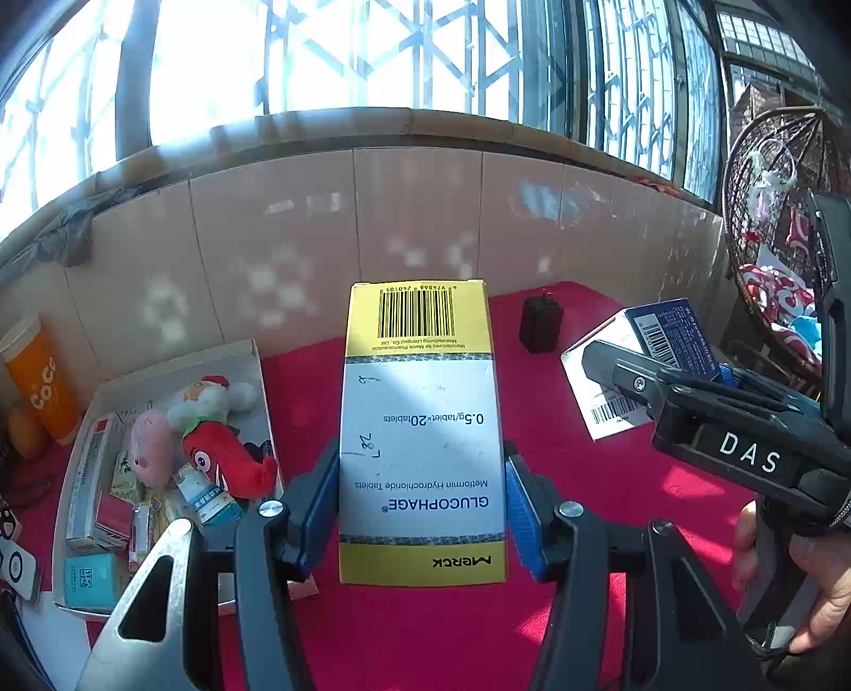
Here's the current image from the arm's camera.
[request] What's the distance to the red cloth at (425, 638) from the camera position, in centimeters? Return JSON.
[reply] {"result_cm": 15}
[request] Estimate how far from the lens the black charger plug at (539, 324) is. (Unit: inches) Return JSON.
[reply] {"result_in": 15}
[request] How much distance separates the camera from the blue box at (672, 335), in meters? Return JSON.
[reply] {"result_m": 0.13}
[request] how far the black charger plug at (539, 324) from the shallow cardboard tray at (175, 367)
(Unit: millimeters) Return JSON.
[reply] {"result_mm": 467}
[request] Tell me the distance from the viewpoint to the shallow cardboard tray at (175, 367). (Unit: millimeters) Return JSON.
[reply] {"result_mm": 332}
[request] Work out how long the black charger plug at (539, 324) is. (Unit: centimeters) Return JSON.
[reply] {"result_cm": 8}
